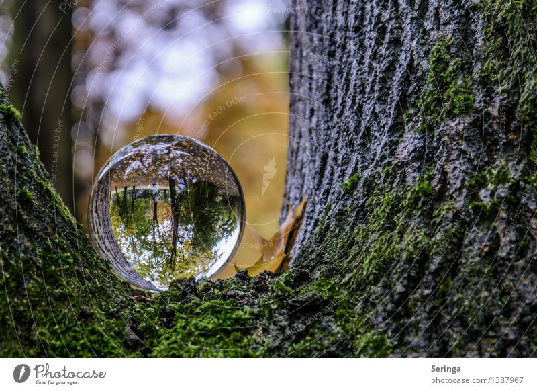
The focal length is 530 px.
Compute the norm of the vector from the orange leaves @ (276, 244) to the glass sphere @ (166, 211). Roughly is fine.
Measured in 3D, the distance from the orange leaves @ (276, 244) to the glass sphere @ (166, 211) is 9 centimetres.
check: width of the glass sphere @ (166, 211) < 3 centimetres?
No.
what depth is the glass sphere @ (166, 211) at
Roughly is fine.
From where the picture was taken, the glass sphere @ (166, 211) is about 25 centimetres away.
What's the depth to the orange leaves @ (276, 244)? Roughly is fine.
The orange leaves @ (276, 244) sits 32 centimetres from the camera.
